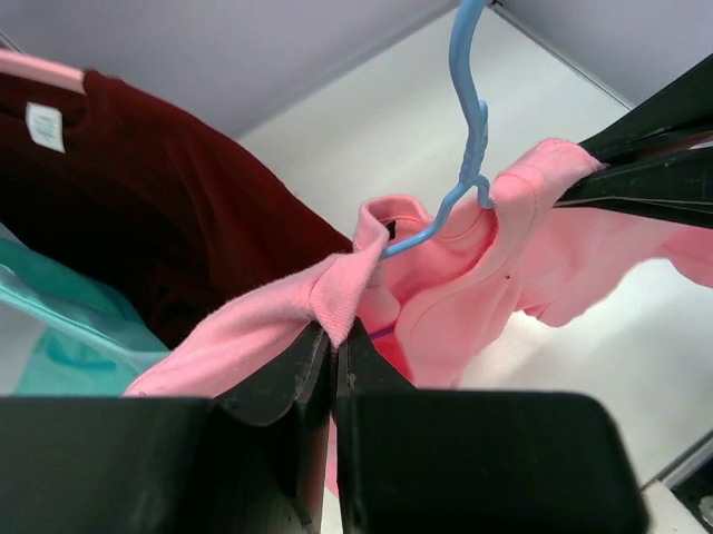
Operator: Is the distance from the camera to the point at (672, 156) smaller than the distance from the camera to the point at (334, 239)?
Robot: yes
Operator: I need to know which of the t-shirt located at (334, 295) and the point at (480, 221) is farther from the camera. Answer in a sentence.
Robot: My answer is the point at (480, 221).
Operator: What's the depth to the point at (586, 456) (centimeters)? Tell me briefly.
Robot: 3.1cm.
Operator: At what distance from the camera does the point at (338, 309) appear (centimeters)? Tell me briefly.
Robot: About 12.4cm from the camera.
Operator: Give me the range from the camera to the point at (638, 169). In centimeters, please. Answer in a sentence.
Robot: I'd say 14.4cm.
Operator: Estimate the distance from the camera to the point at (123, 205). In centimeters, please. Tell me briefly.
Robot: Maybe 45.7cm.
